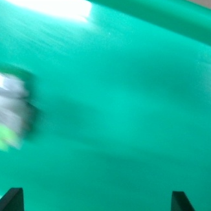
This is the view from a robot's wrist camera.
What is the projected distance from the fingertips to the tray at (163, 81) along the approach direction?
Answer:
0.054 m
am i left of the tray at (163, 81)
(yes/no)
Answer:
yes
